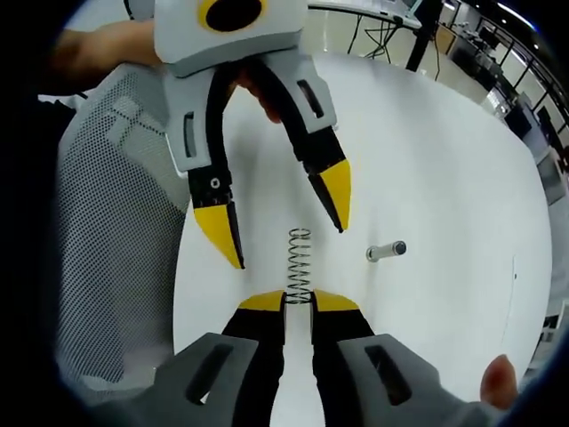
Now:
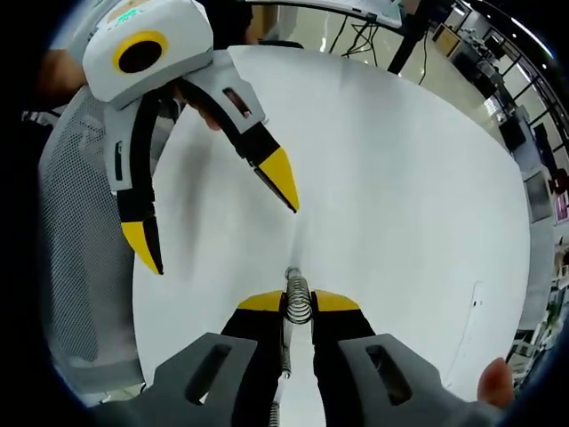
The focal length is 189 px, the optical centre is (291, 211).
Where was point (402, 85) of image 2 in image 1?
[424, 82]
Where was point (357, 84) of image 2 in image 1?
[389, 83]
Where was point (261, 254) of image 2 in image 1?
[341, 237]
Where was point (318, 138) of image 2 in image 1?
[371, 128]
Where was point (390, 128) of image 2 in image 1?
[425, 120]
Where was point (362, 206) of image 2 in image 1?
[420, 187]
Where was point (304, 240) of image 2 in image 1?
[379, 220]
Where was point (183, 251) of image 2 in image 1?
[249, 242]
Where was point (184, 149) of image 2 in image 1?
[238, 139]
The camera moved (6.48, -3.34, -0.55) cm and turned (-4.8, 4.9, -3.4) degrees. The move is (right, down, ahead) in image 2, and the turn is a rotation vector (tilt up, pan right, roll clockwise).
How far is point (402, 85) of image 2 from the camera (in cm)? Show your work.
Same point in image 1: (424, 82)
Lens distortion: too large to triangulate
Depth by eye ≈ 29.4 cm
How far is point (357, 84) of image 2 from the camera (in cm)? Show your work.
Same point in image 1: (389, 83)
Lens distortion: too large to triangulate
Depth by eye ≈ 27.6 cm
